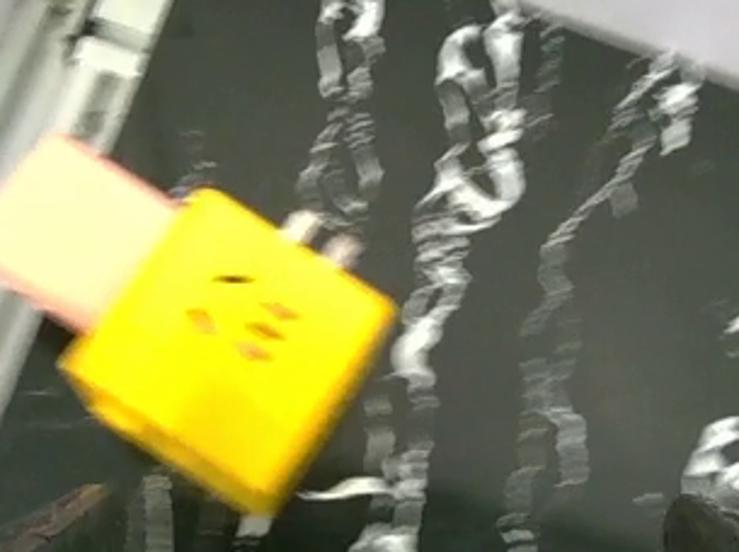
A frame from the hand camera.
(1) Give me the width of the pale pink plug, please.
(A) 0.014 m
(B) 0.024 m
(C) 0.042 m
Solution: C
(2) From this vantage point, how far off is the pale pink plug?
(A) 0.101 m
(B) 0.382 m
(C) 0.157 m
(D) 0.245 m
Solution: D
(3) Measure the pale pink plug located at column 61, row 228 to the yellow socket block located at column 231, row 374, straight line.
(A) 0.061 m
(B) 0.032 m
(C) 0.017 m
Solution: A
